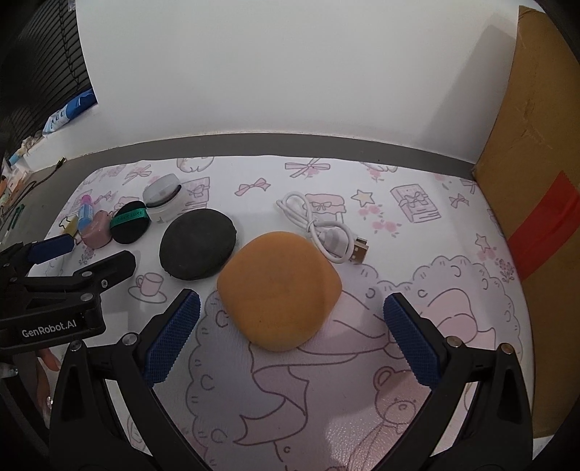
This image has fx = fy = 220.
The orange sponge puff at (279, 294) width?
2.4in.
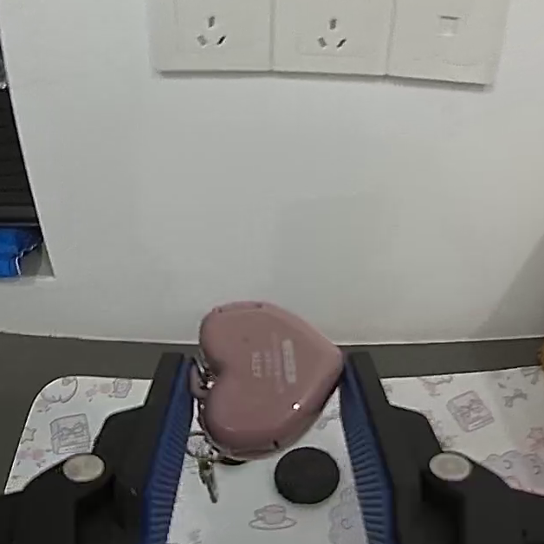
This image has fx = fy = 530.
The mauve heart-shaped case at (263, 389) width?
1.2in.
